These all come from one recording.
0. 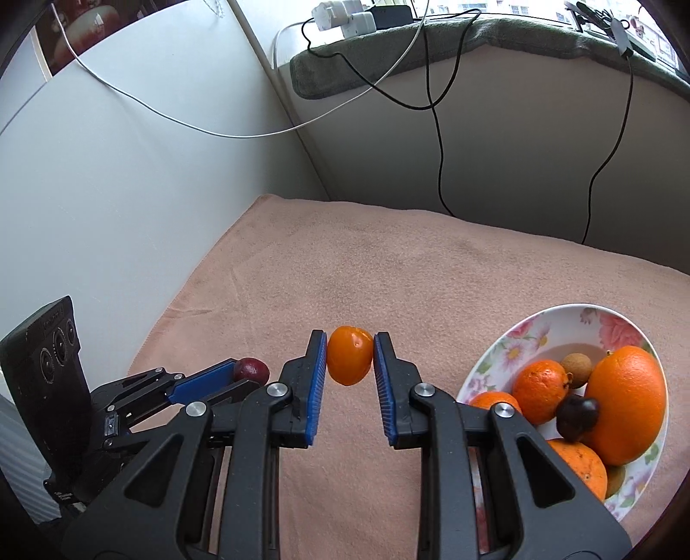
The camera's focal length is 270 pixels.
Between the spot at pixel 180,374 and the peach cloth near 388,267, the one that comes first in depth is the spot at pixel 180,374.
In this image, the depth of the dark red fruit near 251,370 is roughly 15.4 cm.
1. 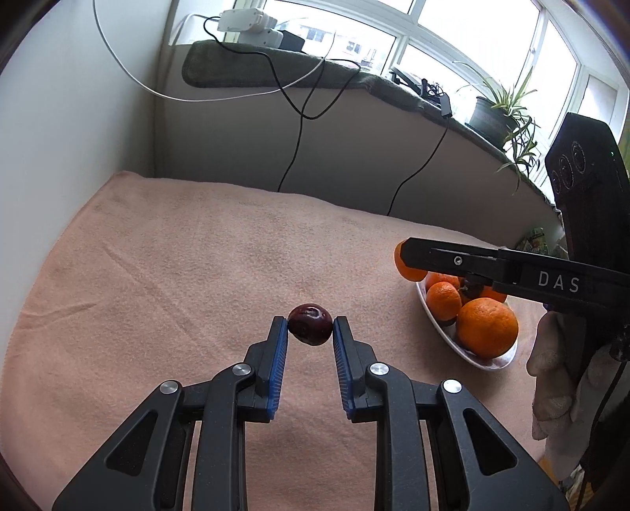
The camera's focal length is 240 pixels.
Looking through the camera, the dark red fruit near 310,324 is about 11.5 cm away.
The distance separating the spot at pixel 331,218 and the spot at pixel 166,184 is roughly 22.0 cm.
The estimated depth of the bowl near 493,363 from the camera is 17.9 cm.
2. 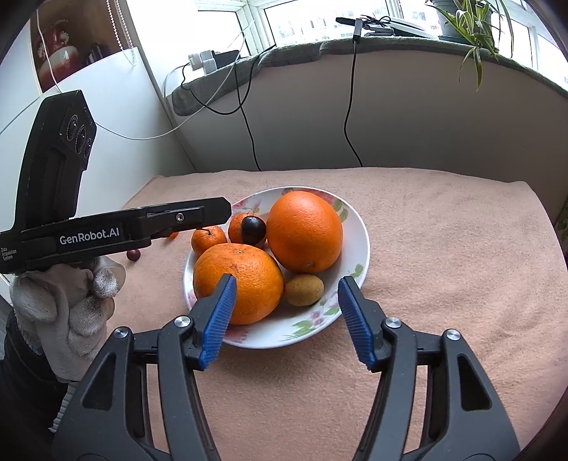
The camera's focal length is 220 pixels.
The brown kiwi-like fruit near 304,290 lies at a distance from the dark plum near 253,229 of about 6.8 cm.
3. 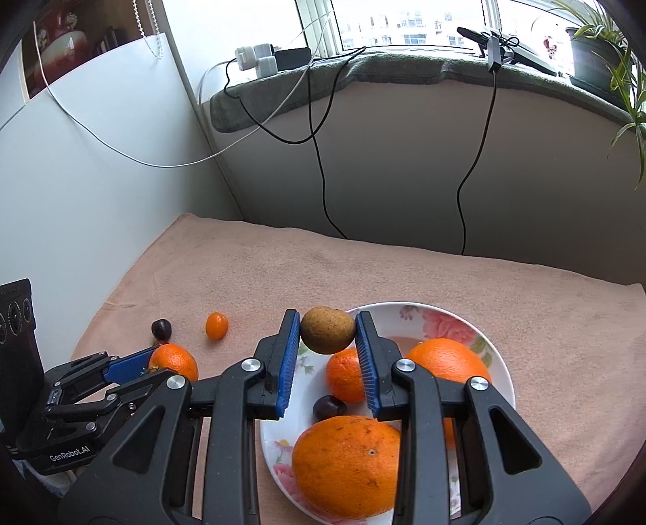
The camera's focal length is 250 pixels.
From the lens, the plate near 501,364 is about 13.1 cm away.
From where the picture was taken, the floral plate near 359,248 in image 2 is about 17.3 cm away.
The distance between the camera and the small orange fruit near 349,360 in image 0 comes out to 12.0 cm.
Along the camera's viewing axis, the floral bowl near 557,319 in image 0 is 13.6 cm out.
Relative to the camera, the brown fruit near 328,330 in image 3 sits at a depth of 11.1 cm.
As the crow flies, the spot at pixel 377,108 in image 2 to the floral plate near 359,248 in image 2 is 30.2 cm.
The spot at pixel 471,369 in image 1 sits 19.6 cm from the camera.
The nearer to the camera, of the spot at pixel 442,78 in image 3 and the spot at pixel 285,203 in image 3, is the spot at pixel 442,78 in image 3.
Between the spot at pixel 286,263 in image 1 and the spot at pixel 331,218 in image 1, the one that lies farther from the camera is the spot at pixel 331,218 in image 1.
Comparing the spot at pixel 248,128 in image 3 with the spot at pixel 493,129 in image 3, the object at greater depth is the spot at pixel 248,128 in image 3.
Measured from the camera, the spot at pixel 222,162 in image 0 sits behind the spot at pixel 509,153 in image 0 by 7.7 cm.
